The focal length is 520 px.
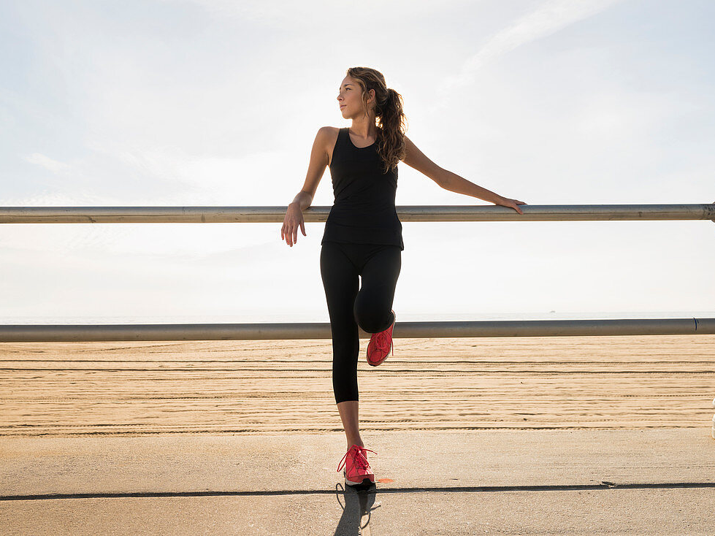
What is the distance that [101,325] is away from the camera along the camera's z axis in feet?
7.52

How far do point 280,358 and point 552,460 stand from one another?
5.87 m

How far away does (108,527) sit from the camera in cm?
153

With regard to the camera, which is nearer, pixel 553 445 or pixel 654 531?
pixel 654 531

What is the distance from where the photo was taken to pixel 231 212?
7.63ft

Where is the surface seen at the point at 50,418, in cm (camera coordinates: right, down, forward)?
(-214, 105, 362)

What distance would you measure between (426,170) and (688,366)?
5.94 m

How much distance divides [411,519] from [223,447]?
111 centimetres

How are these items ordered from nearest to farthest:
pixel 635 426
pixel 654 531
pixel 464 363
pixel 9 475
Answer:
pixel 654 531, pixel 9 475, pixel 635 426, pixel 464 363

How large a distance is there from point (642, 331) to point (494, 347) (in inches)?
279

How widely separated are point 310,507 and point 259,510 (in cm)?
16

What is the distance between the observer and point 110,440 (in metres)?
2.49

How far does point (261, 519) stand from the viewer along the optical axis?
1.57 metres

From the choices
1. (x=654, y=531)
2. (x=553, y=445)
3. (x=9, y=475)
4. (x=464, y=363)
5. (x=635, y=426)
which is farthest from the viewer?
(x=464, y=363)

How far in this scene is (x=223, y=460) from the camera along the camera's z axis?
7.06 ft

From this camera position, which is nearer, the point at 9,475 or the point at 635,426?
the point at 9,475

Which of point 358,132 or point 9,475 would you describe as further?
point 358,132

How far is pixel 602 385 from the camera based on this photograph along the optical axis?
17.3 ft

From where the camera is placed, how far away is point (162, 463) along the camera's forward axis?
212 centimetres

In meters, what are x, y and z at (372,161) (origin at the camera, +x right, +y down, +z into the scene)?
(0.07, -0.49, 2.39)

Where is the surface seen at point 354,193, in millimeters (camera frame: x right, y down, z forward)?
(-13, -337, 2340)

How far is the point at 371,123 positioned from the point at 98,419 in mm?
2781

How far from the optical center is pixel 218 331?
7.17 ft
